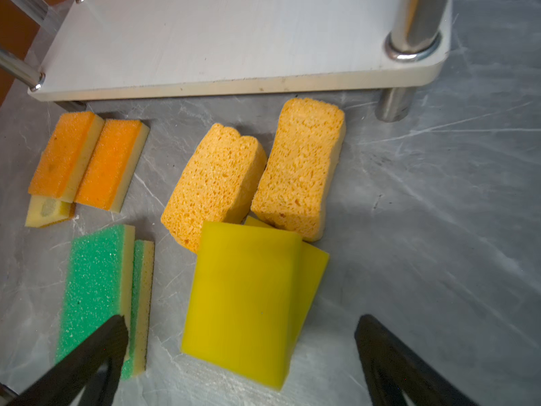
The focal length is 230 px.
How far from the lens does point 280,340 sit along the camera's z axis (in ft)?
0.46

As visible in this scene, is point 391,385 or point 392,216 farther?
point 392,216

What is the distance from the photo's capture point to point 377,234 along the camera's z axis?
19.2 cm

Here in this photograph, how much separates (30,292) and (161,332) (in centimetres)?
22.5

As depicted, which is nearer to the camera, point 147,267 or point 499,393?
point 499,393

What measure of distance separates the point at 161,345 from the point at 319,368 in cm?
14.4

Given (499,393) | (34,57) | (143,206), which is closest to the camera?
(499,393)

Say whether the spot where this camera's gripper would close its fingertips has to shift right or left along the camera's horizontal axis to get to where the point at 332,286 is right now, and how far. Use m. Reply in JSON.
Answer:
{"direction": "right", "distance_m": 0.060}

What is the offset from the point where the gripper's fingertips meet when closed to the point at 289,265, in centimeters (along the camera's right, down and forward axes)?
(2.4, -1.1, 5.3)

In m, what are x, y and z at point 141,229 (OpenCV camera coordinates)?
(-0.152, 0.029, 0.253)

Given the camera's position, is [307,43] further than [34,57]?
No

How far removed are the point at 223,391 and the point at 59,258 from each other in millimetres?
270

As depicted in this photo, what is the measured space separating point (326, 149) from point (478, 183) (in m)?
0.11

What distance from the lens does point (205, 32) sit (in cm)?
21.6

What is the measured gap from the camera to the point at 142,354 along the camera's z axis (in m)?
0.21

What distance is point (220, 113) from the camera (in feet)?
0.88

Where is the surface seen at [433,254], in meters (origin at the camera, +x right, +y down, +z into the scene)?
(0.116, 0.035, 0.180)

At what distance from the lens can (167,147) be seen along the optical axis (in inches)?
10.88

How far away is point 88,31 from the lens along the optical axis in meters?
0.29

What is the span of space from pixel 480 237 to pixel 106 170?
36.9 centimetres

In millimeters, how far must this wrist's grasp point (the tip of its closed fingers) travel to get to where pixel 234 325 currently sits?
57

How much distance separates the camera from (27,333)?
255mm

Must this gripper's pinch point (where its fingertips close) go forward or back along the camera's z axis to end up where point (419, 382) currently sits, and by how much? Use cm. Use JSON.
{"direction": "back", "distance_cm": 2.6}

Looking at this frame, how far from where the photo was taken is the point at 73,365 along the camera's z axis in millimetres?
62

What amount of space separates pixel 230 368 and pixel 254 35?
240 millimetres

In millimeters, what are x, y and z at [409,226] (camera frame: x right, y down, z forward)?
(105, 16, 188)

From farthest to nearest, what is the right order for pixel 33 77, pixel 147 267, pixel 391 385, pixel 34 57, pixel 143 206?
pixel 34 57
pixel 33 77
pixel 143 206
pixel 147 267
pixel 391 385
